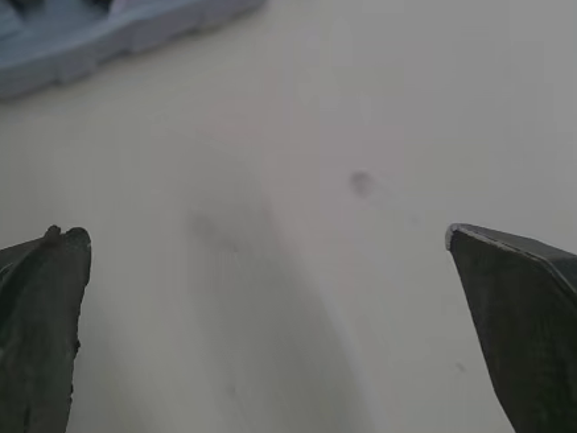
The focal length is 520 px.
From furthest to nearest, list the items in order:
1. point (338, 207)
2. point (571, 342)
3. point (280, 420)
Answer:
1. point (338, 207)
2. point (280, 420)
3. point (571, 342)

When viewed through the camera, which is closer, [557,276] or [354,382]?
[557,276]

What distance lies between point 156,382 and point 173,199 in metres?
0.055

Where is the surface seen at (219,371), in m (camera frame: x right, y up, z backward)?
(-0.019, -0.041, -0.139)

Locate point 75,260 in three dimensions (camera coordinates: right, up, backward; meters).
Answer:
(-0.038, -0.008, -0.089)

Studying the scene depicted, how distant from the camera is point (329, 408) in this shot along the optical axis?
0.139 m

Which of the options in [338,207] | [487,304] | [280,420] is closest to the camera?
[487,304]

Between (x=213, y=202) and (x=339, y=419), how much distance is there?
72mm

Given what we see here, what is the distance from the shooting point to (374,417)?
0.457 ft

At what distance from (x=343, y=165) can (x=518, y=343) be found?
10.5 centimetres

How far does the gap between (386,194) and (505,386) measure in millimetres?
96

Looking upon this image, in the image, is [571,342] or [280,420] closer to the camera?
[571,342]

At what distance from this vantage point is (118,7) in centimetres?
16.2

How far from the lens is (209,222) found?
0.159 m

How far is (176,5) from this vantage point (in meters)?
0.169

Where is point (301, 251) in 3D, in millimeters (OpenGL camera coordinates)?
(3, -11, -161)

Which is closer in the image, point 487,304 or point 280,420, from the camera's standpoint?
point 487,304

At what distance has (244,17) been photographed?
203 mm

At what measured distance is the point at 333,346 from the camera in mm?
148

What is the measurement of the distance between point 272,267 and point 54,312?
0.086 m

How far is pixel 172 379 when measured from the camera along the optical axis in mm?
135

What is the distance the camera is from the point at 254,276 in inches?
6.07

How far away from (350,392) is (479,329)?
0.057 metres
